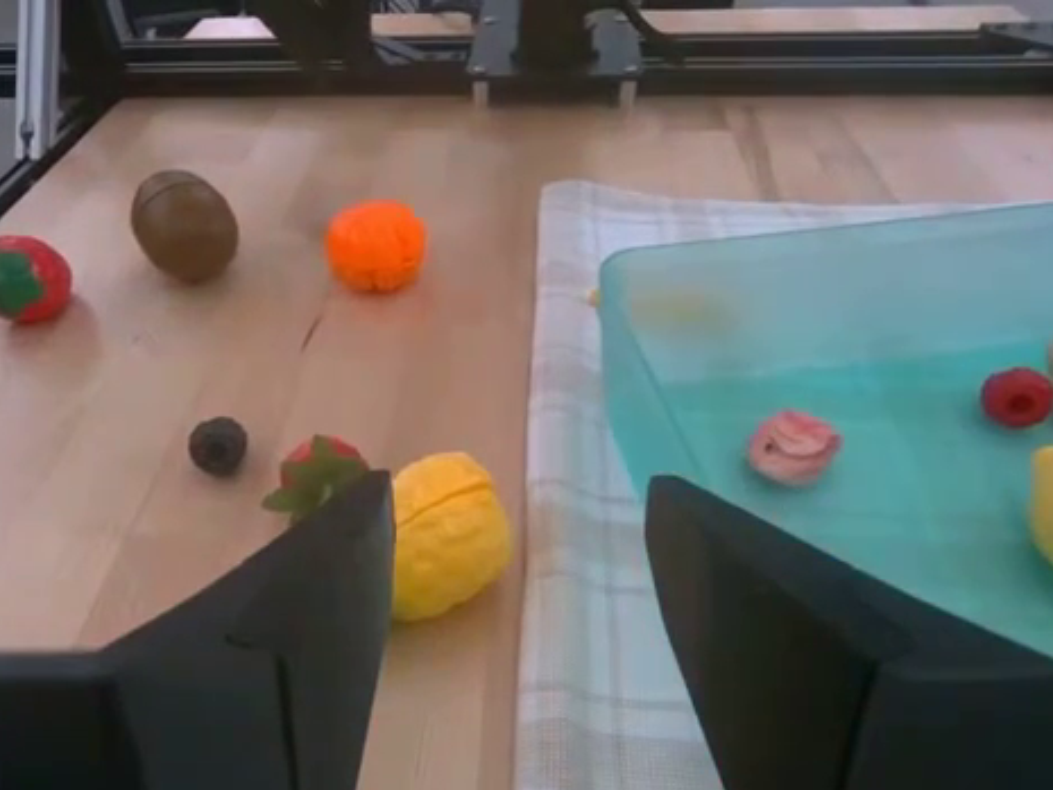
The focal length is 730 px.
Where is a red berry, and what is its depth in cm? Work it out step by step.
Pixel: (1017, 395)
Edge pixels: (1017, 367), (1017, 426)
Size in pixels = 426 - 367 = 59 px
Actual size ~ 2.3 cm
Distance = focal length * actual size / size in pixels = 730 * 2.3 / 59 = 28.5 cm
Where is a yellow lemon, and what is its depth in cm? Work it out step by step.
Pixel: (454, 528)
Edge pixels: (451, 608), (454, 454)
Size in pixels = sqrt((454 - 451)**2 + (608 - 454)**2) = 154 px
Actual size ~ 5.0 cm
Distance = focal length * actual size / size in pixels = 730 * 5.0 / 154 = 23.7 cm
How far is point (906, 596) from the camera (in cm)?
7.1
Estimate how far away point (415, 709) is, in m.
0.226
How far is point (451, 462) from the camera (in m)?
0.246
